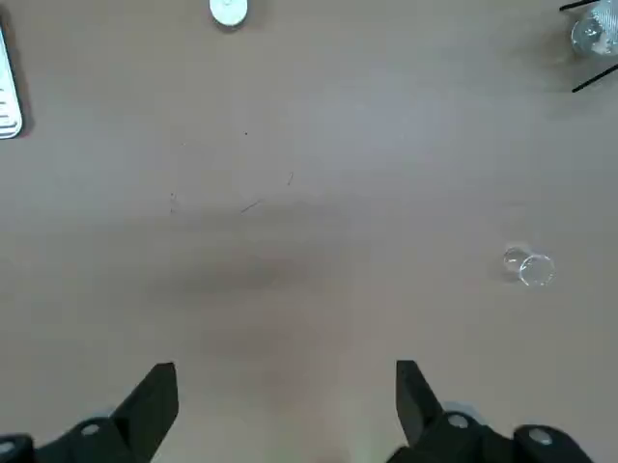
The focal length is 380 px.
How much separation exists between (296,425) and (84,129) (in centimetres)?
62.1

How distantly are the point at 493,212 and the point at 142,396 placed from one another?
23.45 inches

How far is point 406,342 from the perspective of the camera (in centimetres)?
63.9

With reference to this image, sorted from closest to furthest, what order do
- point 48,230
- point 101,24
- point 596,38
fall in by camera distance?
point 596,38 < point 101,24 < point 48,230

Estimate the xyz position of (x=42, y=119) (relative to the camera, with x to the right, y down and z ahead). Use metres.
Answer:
(-0.426, -0.182, 0.591)

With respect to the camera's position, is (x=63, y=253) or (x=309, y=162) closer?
(x=309, y=162)

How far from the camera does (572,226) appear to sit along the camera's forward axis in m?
0.594

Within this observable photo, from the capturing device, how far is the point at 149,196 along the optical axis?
23.95 inches

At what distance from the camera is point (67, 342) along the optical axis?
661 millimetres

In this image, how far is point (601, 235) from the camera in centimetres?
59.5

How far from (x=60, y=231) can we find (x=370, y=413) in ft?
2.040

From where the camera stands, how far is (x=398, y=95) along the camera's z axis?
568 mm

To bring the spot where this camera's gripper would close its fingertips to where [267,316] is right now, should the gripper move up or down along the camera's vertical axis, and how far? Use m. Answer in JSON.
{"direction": "down", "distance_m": 0.089}

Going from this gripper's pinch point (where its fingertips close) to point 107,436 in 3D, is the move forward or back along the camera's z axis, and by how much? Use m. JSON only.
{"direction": "back", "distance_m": 0.062}

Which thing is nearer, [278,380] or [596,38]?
[596,38]

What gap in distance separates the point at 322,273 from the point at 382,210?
143 mm

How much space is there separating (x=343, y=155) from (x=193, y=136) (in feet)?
0.780

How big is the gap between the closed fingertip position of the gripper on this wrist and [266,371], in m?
0.541

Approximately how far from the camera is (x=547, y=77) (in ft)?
1.828

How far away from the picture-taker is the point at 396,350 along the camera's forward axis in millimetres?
642

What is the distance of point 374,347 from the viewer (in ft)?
2.109

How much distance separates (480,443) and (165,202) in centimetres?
59.7

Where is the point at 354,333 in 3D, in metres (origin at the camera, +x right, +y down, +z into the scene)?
(0.076, 0.171, 0.639)

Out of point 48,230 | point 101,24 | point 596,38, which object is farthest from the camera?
point 48,230

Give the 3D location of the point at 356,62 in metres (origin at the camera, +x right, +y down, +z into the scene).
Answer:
(0.070, -0.258, 0.561)

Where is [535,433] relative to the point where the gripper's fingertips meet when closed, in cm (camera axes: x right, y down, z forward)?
(6.4, -0.5, -6.4)

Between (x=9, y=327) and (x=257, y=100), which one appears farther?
(x=9, y=327)
